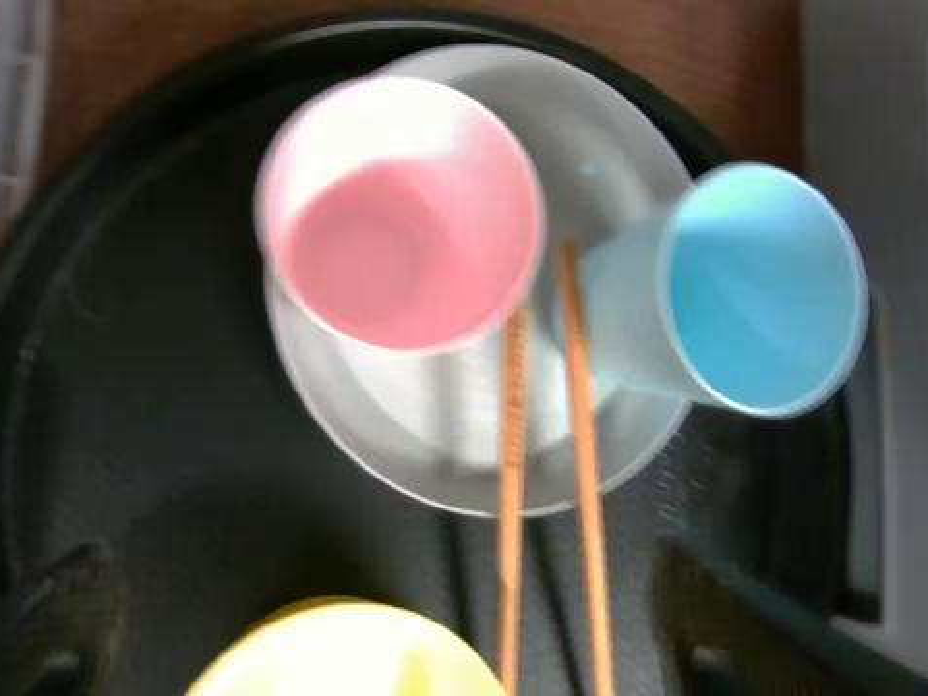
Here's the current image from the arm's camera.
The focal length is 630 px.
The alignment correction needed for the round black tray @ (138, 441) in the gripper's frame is 0.094 m left and 0.062 m down.
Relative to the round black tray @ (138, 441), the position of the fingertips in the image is lower.
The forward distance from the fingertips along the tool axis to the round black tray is 0.125 m.
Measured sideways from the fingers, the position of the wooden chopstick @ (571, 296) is 0.068 m right.
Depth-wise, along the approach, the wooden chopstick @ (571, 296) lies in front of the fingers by 0.151 m.
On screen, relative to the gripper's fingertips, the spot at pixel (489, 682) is lower.
